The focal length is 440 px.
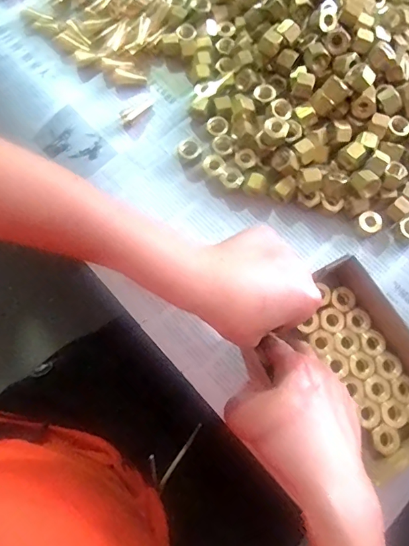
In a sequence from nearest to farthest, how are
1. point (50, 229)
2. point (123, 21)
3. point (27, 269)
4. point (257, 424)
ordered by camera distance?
point (50, 229)
point (257, 424)
point (123, 21)
point (27, 269)

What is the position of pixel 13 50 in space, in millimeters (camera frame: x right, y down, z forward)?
(-219, -254, 492)

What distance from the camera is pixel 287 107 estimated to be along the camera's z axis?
1.385 feet

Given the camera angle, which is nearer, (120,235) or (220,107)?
(120,235)

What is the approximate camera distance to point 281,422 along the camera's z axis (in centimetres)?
28.9

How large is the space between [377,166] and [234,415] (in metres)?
0.26

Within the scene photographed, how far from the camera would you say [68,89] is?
0.47m

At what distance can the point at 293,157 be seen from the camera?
412mm

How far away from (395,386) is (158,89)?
14.86 inches

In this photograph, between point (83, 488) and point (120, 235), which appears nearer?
point (120, 235)

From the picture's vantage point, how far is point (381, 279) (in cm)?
41.9

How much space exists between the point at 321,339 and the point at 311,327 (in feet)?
0.04

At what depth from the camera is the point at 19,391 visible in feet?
1.76

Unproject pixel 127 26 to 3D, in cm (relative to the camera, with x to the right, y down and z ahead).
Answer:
(-8.5, -27.2, 47.2)

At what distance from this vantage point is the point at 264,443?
0.29 meters

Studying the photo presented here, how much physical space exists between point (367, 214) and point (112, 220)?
0.866 ft

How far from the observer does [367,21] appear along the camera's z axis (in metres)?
0.42

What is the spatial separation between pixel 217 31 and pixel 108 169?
0.645 ft

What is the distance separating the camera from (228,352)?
15.79 inches

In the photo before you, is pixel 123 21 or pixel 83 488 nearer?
pixel 83 488

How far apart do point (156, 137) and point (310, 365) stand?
281 mm

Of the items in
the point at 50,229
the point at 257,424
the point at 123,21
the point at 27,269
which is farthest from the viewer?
the point at 27,269

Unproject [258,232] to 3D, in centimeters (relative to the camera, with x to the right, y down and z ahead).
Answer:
(4.0, -3.0, 32.0)
